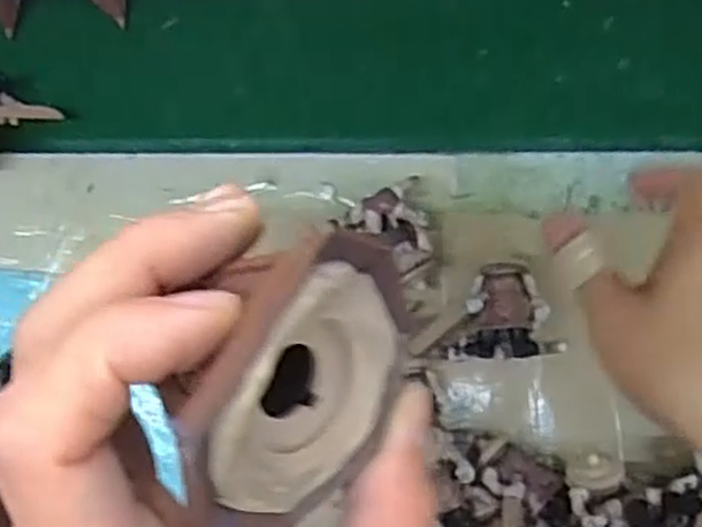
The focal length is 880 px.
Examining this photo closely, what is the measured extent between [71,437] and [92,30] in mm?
465

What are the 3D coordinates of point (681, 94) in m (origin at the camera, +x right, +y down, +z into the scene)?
(0.187, -0.095, 0.536)

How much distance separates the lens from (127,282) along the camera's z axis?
0.157 metres

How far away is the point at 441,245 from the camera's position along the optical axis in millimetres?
520

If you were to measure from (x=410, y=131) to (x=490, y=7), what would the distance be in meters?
0.082

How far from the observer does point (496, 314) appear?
480 millimetres

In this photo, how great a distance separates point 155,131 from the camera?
1.806 feet

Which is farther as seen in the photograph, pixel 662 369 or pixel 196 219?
pixel 662 369

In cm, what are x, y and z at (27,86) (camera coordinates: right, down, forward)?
(-20.5, -11.2, 54.6)

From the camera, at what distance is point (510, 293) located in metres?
0.483

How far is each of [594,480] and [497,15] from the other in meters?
0.269

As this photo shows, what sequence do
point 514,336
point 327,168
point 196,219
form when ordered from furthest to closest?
point 327,168, point 514,336, point 196,219

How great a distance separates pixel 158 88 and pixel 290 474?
0.423 meters

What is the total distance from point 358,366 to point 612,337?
175mm

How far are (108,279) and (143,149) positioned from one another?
410 mm

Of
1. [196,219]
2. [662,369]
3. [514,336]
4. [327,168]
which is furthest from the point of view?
[327,168]

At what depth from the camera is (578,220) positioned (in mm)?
518

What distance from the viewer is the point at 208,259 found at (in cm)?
16.3

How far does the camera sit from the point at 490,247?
1.707 feet

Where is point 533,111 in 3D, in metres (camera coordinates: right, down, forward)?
(0.107, -0.089, 0.544)

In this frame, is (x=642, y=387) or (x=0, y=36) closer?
(x=642, y=387)

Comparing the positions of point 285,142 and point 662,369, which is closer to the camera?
point 662,369

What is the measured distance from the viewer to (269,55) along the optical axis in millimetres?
543
